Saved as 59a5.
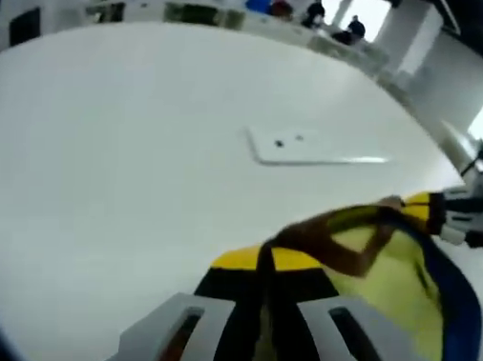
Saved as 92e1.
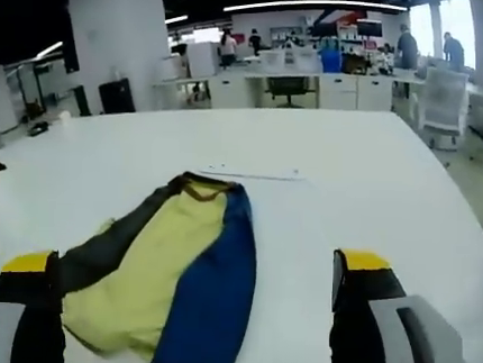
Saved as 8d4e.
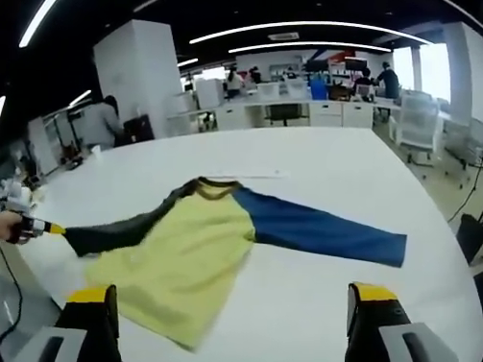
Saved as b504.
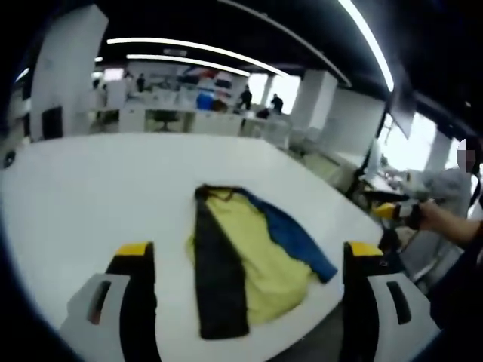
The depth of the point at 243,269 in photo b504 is 31 cm.
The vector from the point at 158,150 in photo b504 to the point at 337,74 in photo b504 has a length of 499 cm.
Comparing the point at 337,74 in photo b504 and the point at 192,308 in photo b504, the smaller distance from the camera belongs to the point at 192,308 in photo b504.
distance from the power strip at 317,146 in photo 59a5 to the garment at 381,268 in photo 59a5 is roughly 16 cm
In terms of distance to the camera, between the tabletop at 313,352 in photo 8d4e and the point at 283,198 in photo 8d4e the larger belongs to the point at 283,198 in photo 8d4e.
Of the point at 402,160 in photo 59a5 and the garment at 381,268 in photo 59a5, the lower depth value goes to the garment at 381,268 in photo 59a5.
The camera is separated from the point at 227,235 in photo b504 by 38 cm.
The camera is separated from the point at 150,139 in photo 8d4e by 280 cm.
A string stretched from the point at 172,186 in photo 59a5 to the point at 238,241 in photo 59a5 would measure 7 cm.
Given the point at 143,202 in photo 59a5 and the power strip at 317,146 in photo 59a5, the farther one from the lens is the power strip at 317,146 in photo 59a5.
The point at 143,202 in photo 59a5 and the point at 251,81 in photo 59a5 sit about 27 cm from each other.
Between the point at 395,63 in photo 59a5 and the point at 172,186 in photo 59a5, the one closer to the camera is the point at 172,186 in photo 59a5.
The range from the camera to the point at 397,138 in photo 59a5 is 36 cm.
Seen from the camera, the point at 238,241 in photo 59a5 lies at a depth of 14 cm.
